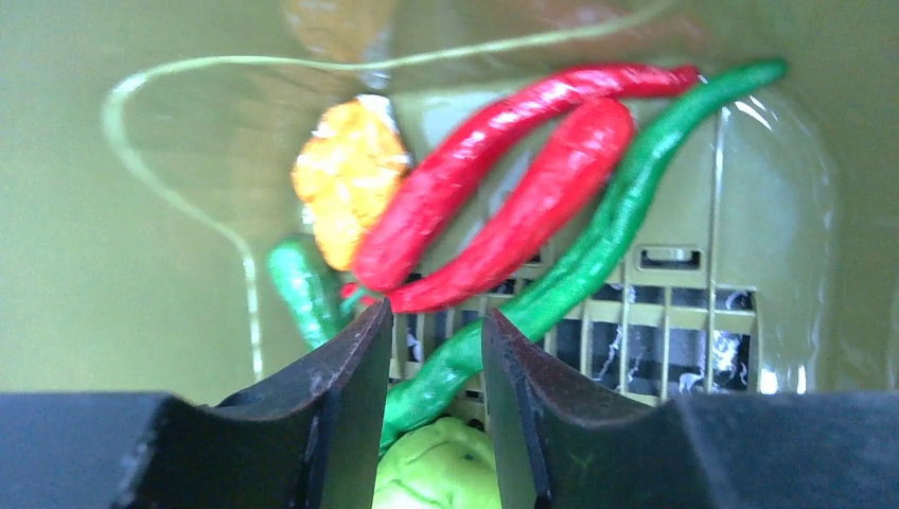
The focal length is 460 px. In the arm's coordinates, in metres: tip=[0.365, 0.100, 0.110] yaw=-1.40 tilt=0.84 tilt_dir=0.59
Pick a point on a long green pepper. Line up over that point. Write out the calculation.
Long green pepper: at (534, 310)
Where the gripper would land: (486, 290)
Gap right in the image ≈ 0.022 m
Gap up in the image ≈ -0.005 m
Image right, in the arm's axes = (cos(yaw), sin(yaw)) = (cos(-1.40), sin(-1.40)) = (0.170, -0.985)
Image up, in the arm's axes = (-sin(yaw), cos(yaw)) = (0.985, 0.170)
Move = gap right × image right + gap up × image up = 0.022 × (0.170, -0.985) + (-0.005) × (0.985, 0.170) = (-0.001, -0.023) m
Target = tip + move = (0.365, 0.100) + (-0.001, -0.023) = (0.364, 0.077) m
Length of the move = √((-0.001)² + (-0.023)²) = 0.023 m
Already lined up (within 0.02 m)? 0.023 ≥ 0.02, so no
